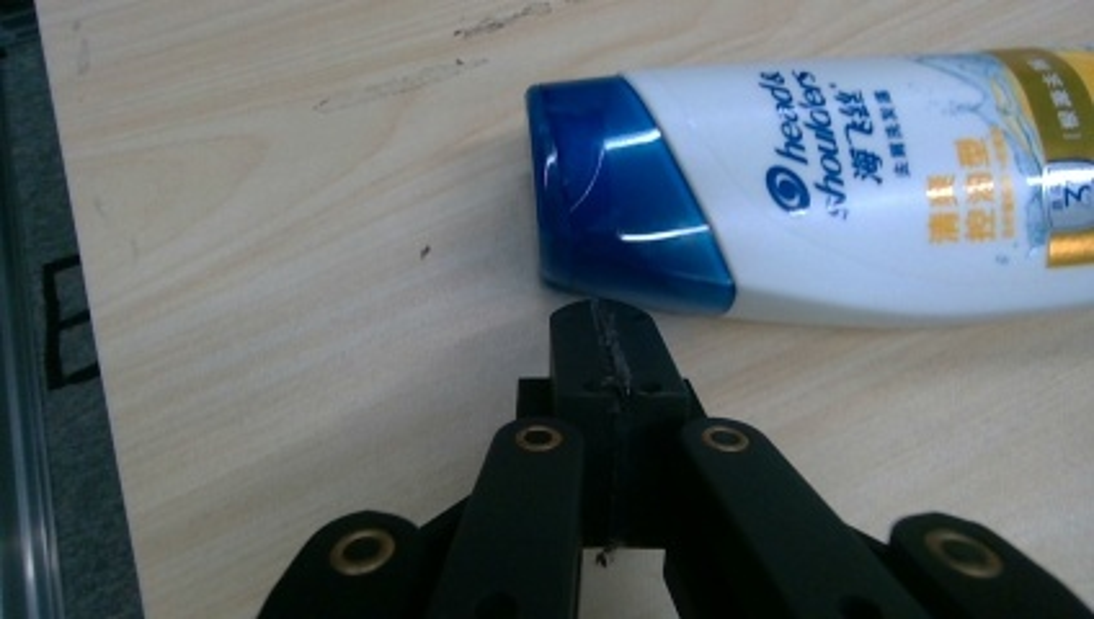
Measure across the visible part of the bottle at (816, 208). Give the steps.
Physical size ≈ 5.4 cm
Opposite edges: (809, 63), (823, 323)
Size in pixels = √((823 - 809)² + (323 - 63)²) = 260 px
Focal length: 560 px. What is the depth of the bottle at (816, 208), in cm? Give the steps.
Depth = focal length × physical size / size in pixels = 560 × 5.4 / 260 = 11.6 cm
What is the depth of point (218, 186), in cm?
14.3
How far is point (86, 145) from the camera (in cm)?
14.7
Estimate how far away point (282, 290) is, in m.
0.134
